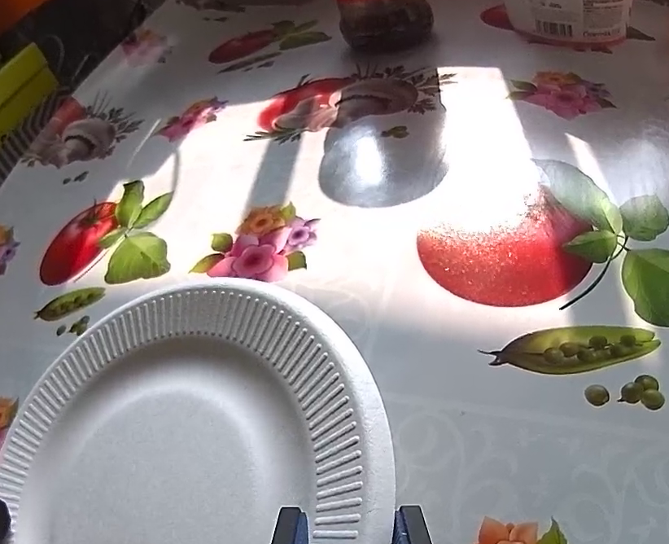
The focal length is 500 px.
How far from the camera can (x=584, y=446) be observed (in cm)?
12.5

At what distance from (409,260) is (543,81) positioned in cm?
15.5

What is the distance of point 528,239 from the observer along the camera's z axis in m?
0.181

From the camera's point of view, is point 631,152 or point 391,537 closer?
point 391,537

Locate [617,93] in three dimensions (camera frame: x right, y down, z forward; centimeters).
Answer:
(15.3, -10.9, 23.6)

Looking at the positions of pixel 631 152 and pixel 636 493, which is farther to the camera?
pixel 631 152

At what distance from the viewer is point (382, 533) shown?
104 mm

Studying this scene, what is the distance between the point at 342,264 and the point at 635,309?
0.111 metres

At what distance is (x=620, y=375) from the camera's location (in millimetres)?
135

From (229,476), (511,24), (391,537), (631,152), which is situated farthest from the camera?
(511,24)

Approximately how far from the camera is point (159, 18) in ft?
1.521

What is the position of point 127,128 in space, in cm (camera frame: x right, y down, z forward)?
(-17.0, -12.8, 38.5)

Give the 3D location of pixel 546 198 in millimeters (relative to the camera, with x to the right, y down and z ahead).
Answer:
(86, -34, 193)

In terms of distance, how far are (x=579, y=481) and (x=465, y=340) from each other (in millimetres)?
59

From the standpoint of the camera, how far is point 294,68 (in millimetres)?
354

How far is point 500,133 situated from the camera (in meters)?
0.230

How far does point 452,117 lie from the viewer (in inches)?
9.82

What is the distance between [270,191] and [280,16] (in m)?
0.317

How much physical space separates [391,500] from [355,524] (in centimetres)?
1.0

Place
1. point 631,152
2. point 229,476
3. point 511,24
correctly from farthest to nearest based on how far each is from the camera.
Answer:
point 511,24
point 631,152
point 229,476

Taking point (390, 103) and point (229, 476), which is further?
point (390, 103)

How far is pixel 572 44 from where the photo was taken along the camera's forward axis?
28.3cm

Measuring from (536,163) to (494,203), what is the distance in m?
0.034
